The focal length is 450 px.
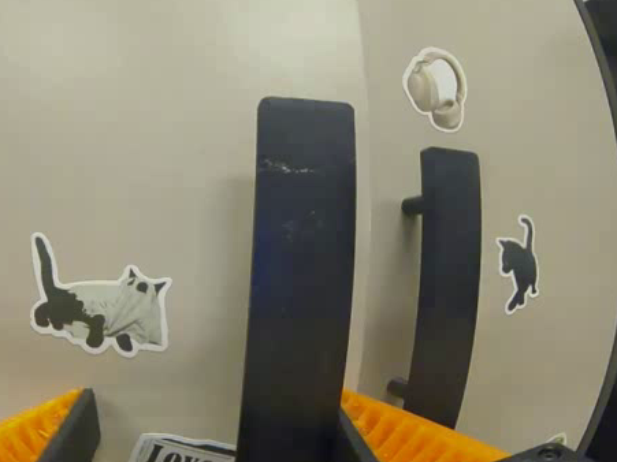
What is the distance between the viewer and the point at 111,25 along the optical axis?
0.15m

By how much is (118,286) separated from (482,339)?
0.566ft

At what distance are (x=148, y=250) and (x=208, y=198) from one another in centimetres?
3.2

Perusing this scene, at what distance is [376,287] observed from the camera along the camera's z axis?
0.600 ft

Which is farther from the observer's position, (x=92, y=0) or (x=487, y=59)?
(x=487, y=59)

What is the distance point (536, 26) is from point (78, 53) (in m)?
0.30

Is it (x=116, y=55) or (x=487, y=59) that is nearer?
(x=116, y=55)

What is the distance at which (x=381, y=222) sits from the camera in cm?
18.7

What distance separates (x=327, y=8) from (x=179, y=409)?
21.3 cm

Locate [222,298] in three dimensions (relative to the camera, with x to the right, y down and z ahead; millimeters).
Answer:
(-31, 29, 159)

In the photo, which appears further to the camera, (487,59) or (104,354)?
(487,59)

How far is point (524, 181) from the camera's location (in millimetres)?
225

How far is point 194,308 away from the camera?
155mm

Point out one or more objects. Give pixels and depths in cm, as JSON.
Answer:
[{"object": "cabinet", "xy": [97, 93], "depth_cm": 14.8}]

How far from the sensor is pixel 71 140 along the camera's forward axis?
143 millimetres

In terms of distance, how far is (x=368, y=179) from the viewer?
0.19 metres

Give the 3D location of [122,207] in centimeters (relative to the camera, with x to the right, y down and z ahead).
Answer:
(-6.7, -0.9, 14.8)

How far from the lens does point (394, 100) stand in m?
0.20
